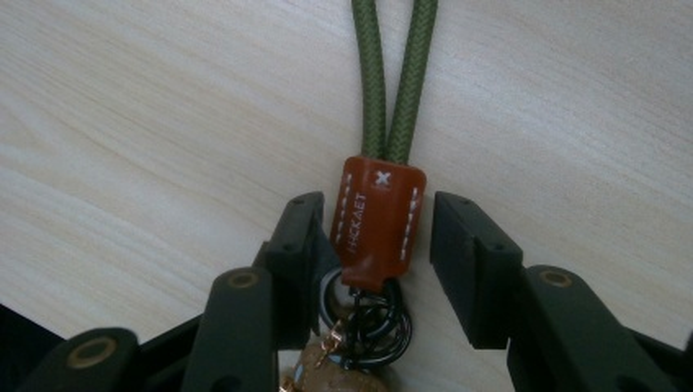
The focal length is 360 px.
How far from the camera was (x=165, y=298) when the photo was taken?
0.136 m

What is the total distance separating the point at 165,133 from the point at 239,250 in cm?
4.9

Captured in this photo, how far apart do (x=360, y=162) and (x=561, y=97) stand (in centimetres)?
7.4

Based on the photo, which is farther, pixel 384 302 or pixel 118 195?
pixel 118 195

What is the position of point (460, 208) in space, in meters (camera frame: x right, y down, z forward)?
(0.029, 0.003, 0.088)

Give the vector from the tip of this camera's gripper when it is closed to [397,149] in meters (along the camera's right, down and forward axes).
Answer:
(0.008, -0.023, 0.001)

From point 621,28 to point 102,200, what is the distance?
18.8 cm

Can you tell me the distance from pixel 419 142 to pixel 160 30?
97 millimetres

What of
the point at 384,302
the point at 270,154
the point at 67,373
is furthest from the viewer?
the point at 270,154

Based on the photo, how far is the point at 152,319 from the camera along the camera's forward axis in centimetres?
13.7

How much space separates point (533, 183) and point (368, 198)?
62mm

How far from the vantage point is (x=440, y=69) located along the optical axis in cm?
11.8

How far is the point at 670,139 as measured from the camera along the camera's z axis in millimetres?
113

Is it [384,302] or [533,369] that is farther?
[384,302]

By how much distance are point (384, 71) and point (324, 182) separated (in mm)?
43

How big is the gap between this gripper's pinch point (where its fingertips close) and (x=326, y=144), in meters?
0.033

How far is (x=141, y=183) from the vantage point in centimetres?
12.9

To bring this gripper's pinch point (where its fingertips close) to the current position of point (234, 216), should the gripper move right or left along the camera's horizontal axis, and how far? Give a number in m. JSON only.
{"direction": "left", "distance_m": 0.049}

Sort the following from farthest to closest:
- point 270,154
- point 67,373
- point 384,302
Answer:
point 270,154 → point 384,302 → point 67,373

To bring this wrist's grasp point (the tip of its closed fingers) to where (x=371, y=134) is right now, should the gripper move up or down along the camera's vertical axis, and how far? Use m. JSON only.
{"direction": "up", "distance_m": 0.029}

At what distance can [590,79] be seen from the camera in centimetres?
11.4

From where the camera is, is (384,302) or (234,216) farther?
(234,216)

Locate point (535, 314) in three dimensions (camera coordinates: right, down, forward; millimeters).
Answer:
(34, 21, 62)

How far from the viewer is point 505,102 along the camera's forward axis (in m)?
0.118

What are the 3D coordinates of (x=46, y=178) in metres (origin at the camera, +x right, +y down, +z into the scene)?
(-0.111, -0.007, 0.131)

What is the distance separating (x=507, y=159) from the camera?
0.391 feet

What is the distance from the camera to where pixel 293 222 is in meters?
0.083
